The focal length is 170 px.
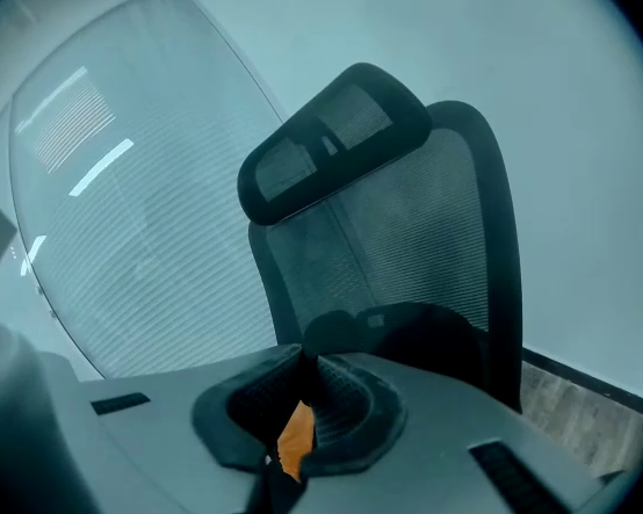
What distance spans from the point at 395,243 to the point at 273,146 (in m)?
0.304

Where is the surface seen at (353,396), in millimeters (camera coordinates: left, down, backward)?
(-16, 64, -68)

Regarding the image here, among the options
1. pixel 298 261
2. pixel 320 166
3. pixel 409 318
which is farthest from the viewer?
pixel 298 261

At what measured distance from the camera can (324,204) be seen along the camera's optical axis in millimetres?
331

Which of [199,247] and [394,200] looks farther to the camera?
[199,247]

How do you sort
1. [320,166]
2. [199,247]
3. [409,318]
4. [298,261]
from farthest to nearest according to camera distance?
[199,247] → [298,261] → [320,166] → [409,318]

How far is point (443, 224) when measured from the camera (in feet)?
0.735

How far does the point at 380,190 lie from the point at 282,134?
23.1cm

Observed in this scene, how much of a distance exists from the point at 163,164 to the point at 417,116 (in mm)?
616

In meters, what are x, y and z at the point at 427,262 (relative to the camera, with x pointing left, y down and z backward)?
(-0.155, 0.009, -0.237)

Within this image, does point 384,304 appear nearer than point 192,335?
Yes

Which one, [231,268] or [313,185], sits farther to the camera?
[231,268]

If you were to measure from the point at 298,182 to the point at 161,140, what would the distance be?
0.470 metres

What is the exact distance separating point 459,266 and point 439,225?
2.51 inches

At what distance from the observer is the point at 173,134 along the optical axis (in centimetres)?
35.3

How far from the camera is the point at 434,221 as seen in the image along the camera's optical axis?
231 mm

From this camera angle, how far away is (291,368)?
0.297 ft

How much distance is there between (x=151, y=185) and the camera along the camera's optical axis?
352mm

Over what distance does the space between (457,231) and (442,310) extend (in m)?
0.113

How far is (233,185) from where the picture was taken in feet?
1.492

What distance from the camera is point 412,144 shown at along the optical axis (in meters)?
0.213

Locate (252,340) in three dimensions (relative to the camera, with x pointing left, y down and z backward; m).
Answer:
(0.224, 0.276, -0.517)

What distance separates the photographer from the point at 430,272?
0.235 metres
